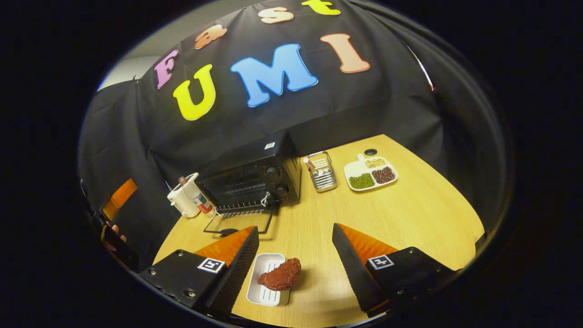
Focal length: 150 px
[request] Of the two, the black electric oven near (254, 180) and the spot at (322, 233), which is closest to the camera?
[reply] the spot at (322, 233)
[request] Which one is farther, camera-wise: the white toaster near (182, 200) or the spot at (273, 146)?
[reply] the white toaster near (182, 200)
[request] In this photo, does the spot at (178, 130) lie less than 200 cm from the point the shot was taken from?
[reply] yes
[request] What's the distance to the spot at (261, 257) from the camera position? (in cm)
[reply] 26.0 cm
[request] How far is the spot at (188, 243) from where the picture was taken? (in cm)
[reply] 39.3 cm
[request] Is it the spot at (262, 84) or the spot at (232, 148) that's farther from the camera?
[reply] the spot at (232, 148)
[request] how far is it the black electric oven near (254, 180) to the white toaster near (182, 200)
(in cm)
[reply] 37.9 cm
